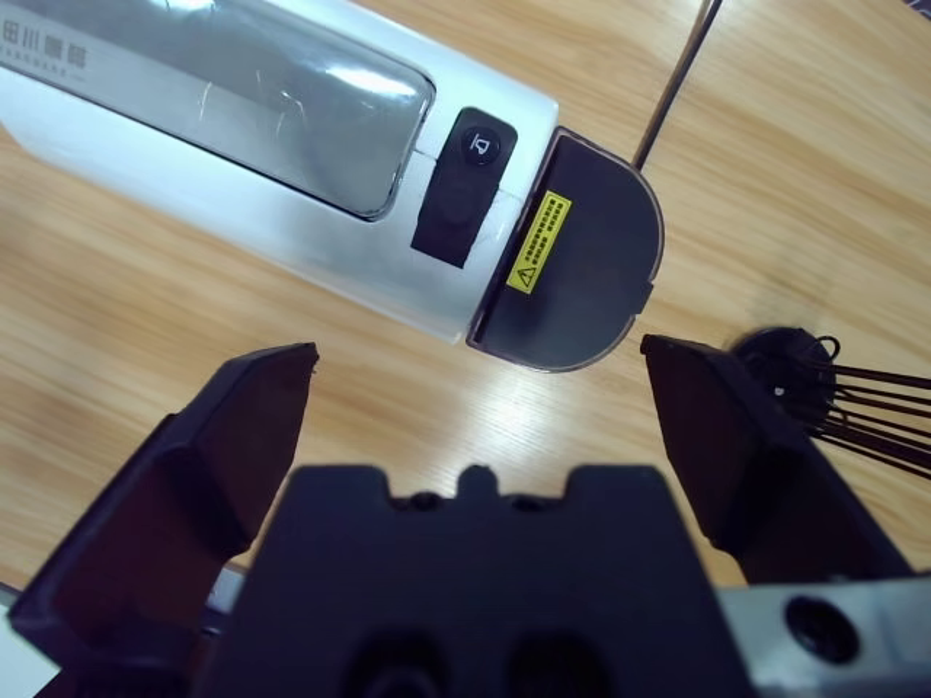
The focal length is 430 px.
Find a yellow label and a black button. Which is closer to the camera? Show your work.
Yellow label: at (538, 242), depth ≈ 19.6 cm
Black button: at (480, 144), depth ≈ 13.9 cm
Compare the depths: 13.9 < 19.6
Closer: black button
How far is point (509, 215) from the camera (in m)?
0.147
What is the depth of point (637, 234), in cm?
19.8
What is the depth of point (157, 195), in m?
0.158
